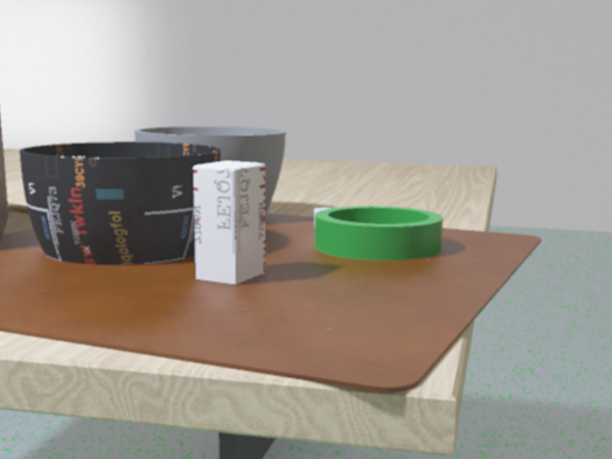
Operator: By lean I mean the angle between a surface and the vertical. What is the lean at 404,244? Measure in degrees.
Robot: 0 degrees
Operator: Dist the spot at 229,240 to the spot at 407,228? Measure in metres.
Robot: 0.14 meters
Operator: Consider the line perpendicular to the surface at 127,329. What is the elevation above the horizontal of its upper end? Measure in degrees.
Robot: 90 degrees
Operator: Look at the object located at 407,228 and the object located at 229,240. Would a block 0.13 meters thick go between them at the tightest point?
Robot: nope
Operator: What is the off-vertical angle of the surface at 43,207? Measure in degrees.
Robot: 7 degrees
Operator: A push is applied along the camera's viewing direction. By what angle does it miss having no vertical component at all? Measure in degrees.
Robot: 10 degrees
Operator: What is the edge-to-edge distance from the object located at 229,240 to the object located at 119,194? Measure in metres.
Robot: 0.03 meters
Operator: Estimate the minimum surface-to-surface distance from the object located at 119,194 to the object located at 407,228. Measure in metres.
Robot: 0.07 meters
